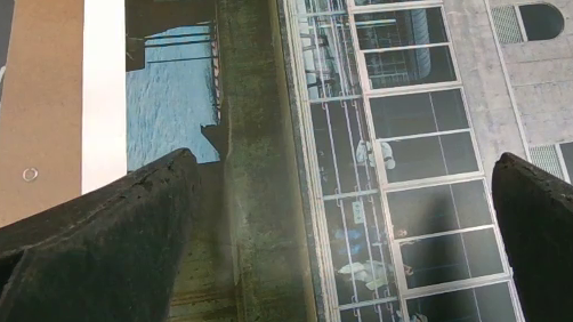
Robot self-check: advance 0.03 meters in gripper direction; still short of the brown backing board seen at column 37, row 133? no
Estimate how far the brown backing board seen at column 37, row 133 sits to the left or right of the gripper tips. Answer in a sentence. With respect to the gripper tips, the lateral displacement of the brown backing board seen at column 37, row 133 is 4.3 inches left.
